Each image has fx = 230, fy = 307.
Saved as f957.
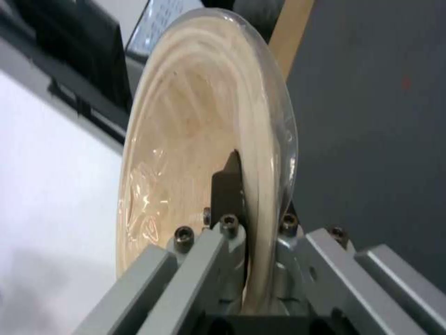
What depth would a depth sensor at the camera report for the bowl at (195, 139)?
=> 18.0 centimeters
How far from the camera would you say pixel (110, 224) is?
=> 60.0 centimeters
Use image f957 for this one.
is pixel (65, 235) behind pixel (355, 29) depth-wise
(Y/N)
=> Y
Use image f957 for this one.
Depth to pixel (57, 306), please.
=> 56.3 centimeters
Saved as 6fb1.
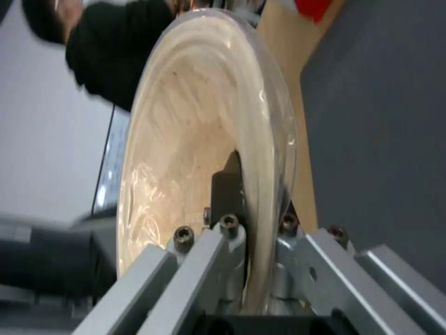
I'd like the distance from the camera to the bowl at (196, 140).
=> 17.8 centimeters
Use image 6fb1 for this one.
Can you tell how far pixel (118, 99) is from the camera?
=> 90.6 centimeters
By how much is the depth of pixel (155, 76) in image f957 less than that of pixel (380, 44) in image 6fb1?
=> 13.5 centimeters
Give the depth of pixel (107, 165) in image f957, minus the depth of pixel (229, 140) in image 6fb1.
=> 43.7 centimeters
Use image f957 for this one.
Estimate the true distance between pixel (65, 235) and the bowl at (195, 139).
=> 56.4 centimeters
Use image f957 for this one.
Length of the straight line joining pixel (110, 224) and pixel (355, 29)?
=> 61.9 centimeters
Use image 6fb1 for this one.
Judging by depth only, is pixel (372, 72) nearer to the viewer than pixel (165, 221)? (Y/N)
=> N
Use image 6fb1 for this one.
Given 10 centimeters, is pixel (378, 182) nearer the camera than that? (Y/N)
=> N
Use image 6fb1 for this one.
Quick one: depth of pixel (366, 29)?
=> 32.8 centimeters
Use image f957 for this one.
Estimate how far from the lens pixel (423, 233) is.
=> 14.8 centimeters
